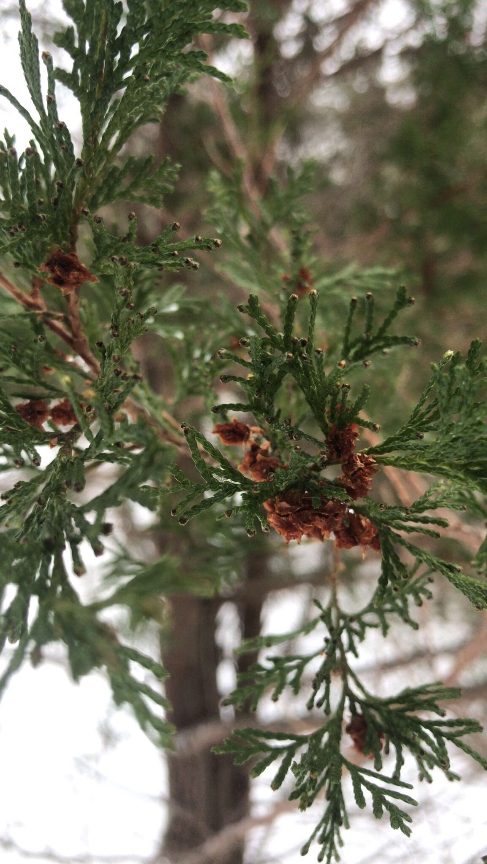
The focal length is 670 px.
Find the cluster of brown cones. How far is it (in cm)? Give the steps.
Pixel: (301, 503)
Endpoints: (214, 427), (377, 532)
Size in the image = sqrt((377 - 214)^2 + (532 - 427)^2) = 194 px
Physical size ≈ 3.4 cm
Depth = focal length * physical size / size in the image = 670 * 3.4 / 194 = 11.7 cm
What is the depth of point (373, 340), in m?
0.141
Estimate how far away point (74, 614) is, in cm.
14.4
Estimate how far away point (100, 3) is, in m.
0.120
